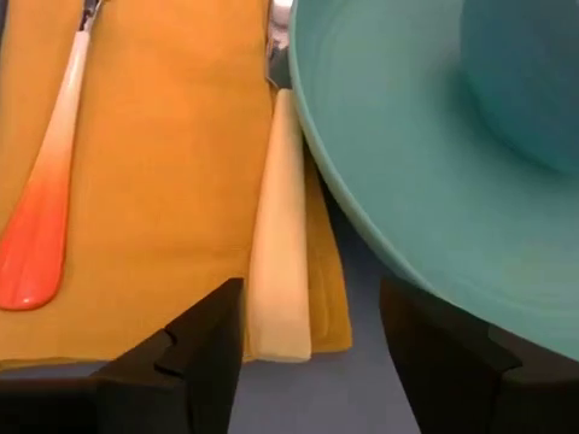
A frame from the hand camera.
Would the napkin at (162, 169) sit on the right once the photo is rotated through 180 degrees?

yes

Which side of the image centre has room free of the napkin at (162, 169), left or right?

right

